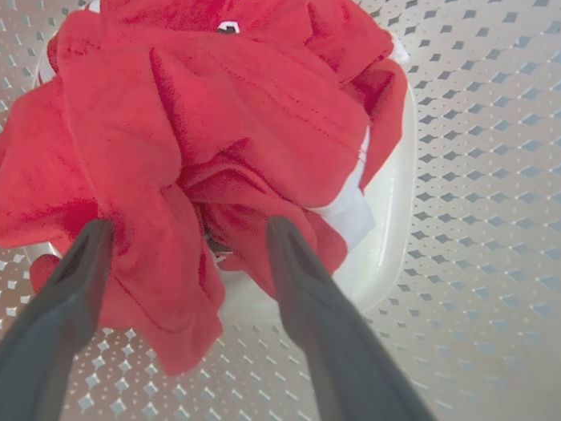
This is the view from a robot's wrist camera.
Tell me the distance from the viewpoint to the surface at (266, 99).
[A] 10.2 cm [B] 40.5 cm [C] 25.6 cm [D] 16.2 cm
D
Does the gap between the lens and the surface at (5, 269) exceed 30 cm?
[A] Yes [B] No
B
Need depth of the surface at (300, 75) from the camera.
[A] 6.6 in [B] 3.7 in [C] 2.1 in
A
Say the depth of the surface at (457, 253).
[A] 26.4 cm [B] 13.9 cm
A
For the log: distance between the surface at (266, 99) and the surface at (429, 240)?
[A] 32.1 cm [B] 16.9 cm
B
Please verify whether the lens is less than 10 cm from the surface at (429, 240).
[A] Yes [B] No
B
